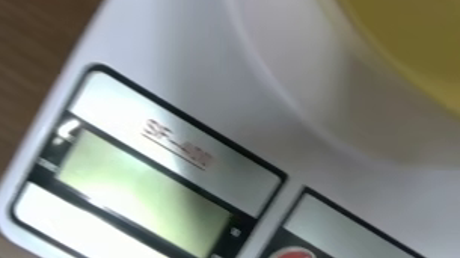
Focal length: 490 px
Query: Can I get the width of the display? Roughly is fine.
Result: 2 cm.
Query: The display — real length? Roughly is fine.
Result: 5 cm.
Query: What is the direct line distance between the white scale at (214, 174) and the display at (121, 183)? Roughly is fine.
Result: 3 cm.
